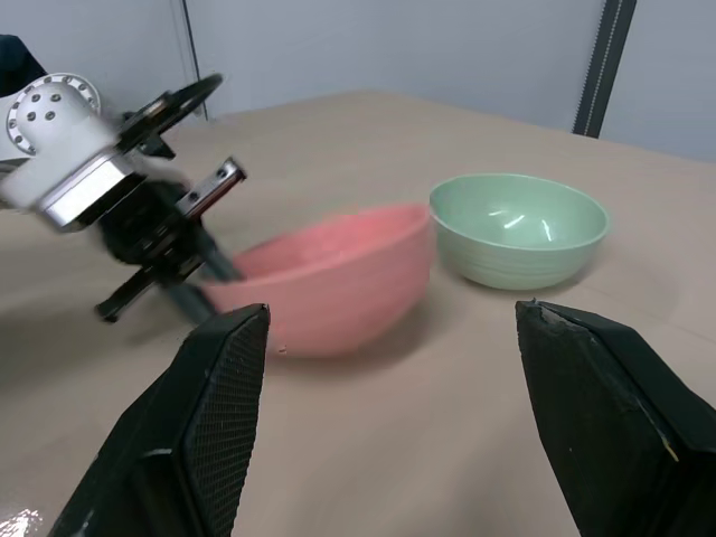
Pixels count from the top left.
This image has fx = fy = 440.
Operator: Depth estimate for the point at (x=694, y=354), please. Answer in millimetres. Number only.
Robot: 264
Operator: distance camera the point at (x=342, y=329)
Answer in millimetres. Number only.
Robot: 229
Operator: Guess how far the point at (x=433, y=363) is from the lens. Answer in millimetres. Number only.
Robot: 257
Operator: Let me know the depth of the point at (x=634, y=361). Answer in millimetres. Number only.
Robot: 66
